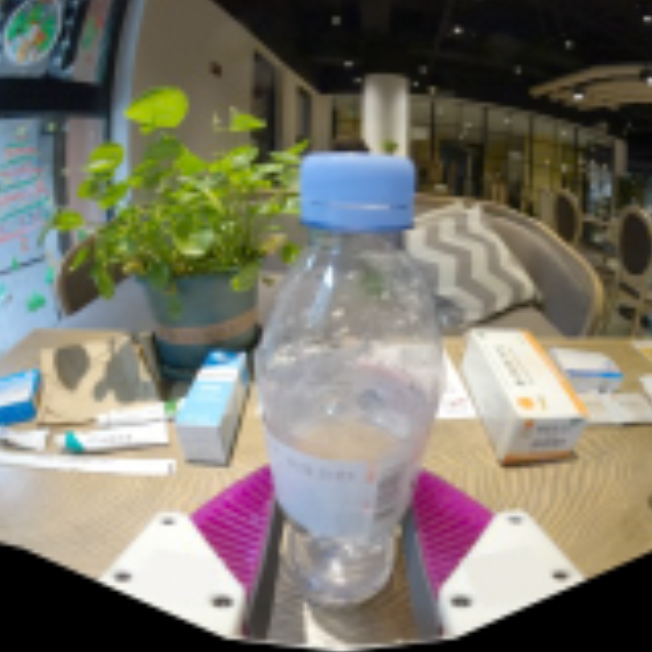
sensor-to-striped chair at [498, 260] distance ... 106.8 cm
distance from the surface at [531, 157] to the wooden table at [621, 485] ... 686.9 cm
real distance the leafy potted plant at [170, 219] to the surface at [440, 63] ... 609.7 cm
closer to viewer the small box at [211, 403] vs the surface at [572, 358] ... The small box at [211, 403]
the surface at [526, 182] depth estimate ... 542.2 cm
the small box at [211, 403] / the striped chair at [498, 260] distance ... 107.1 cm
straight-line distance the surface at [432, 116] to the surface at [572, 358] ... 635.6 cm
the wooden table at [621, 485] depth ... 20.3 cm
